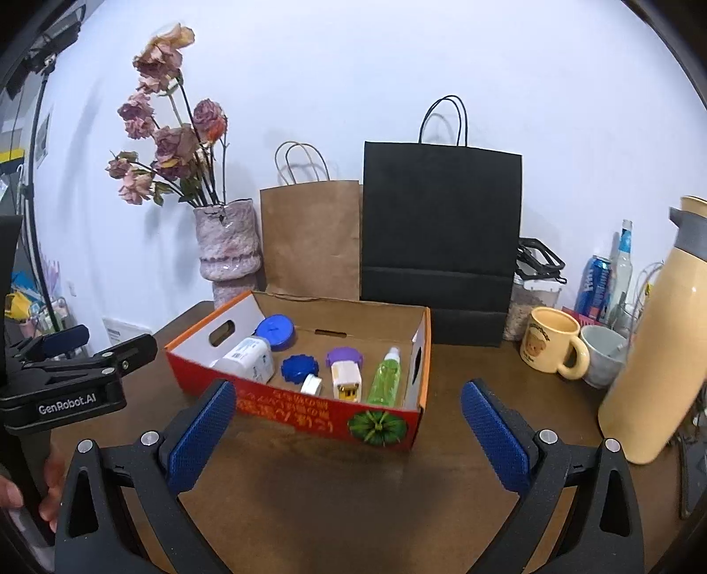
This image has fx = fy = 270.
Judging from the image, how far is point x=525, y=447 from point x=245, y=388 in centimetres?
~26.6 cm
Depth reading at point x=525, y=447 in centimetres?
5.8 cm, roughly.
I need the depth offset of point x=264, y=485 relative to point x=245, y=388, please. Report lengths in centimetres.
I'd say -5.7 cm.
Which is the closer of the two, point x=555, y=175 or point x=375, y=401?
Point x=375, y=401 is nearer the lens.
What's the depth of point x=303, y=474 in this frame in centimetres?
Approximately 22.3 cm.
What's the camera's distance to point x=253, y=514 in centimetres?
It's 17.5 cm away.
